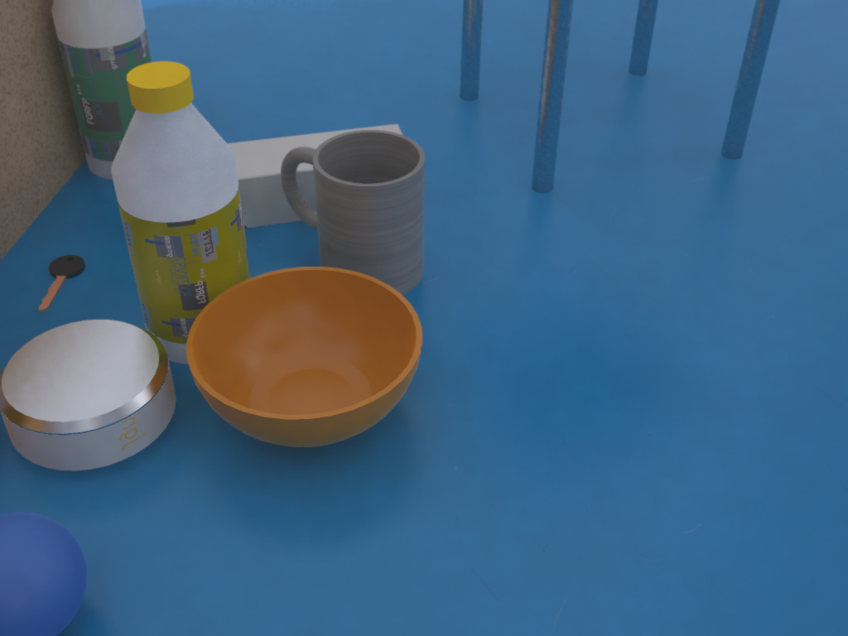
How much more distant from the viewpoint is the mug at column 365, row 212 than the can at column 87, row 395? Tell me briefly.
Just about 3.0 inches.
How much more distant from the viewpoint is the key at column 62, row 273 than pixel column 404, row 336? Tell me briefly.
Just about 3.5 inches.
How far from the camera would you say the bowl at column 305, row 354 is? Tell me briefly.
Close to 21.6 inches.
How far does the camera sit from pixel column 672, row 389? Tell me briefly.
Roughly 21.2 inches from the viewpoint.
what's the gap in depth from pixel column 540, row 393 to pixel column 17, row 74
Answer in a sentence.
My estimate is 3.4 inches.
In this picture, how far from the camera is pixel column 237, row 246? Answer in a sentence.
I'd say 20.6 inches.
